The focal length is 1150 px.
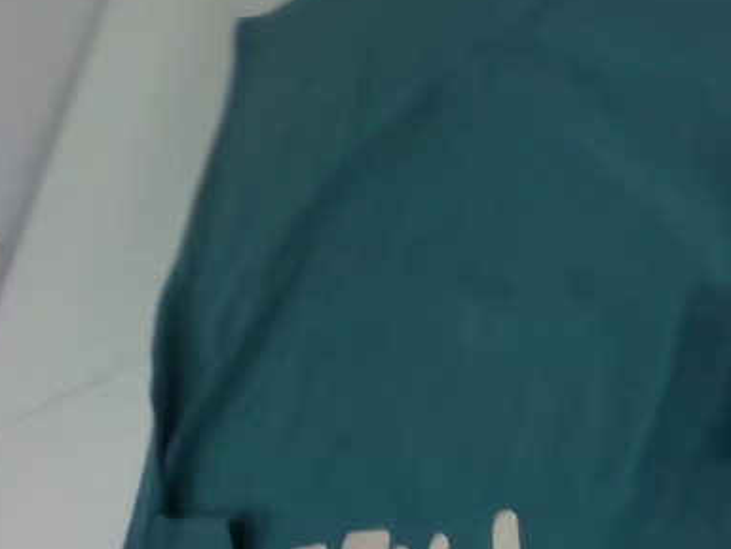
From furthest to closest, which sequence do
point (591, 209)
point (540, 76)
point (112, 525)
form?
point (112, 525)
point (540, 76)
point (591, 209)

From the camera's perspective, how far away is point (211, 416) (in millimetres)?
646

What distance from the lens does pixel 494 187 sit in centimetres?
54.0

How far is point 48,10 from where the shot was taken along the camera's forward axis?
47.84 inches

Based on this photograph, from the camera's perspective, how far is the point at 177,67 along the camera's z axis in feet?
3.264

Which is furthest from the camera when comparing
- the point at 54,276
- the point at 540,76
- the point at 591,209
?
the point at 54,276

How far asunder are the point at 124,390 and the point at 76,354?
110 mm

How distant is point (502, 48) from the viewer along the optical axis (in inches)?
23.45

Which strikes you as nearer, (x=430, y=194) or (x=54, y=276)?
(x=430, y=194)

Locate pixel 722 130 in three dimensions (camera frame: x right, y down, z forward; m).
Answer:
(0.136, -0.055, 0.440)

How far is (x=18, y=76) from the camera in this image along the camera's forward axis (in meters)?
1.171

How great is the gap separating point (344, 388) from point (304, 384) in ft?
0.118

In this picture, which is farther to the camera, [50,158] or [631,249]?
[50,158]

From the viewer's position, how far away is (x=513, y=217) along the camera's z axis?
516 mm

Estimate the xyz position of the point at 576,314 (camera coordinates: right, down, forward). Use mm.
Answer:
(83, 16, 453)

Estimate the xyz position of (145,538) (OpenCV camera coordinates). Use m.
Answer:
(-0.119, 0.143, 0.622)

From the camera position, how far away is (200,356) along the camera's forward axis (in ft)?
2.275

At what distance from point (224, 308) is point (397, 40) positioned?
0.190 meters

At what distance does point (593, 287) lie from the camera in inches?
17.83

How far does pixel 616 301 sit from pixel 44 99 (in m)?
0.876

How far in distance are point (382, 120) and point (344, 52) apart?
10.3 centimetres

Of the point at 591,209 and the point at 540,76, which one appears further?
the point at 540,76

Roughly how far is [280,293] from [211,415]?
0.079 metres
